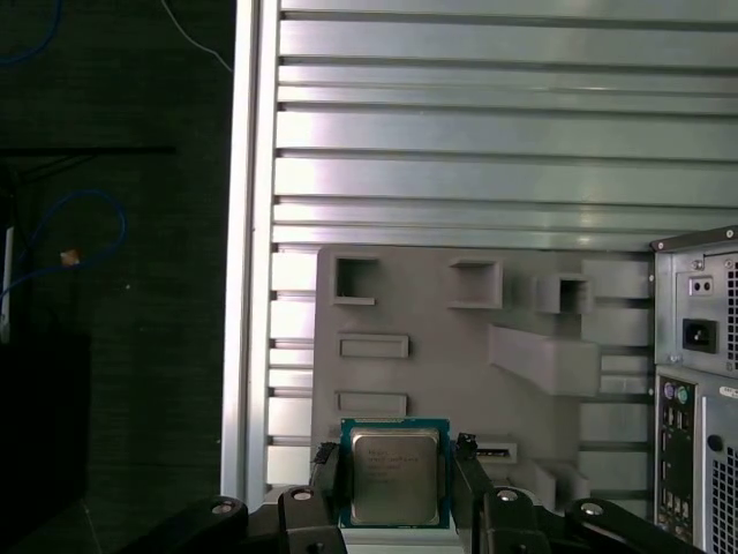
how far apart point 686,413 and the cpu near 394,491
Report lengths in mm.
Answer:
291 mm or so.
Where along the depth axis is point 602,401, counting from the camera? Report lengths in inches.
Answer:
14.9 in.
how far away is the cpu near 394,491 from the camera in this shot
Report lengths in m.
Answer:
It's about 0.152 m away.
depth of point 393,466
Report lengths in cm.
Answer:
Somewhere near 15.2 cm.
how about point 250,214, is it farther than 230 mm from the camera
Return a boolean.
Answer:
true
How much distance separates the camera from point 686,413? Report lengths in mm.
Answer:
That's 333 mm.
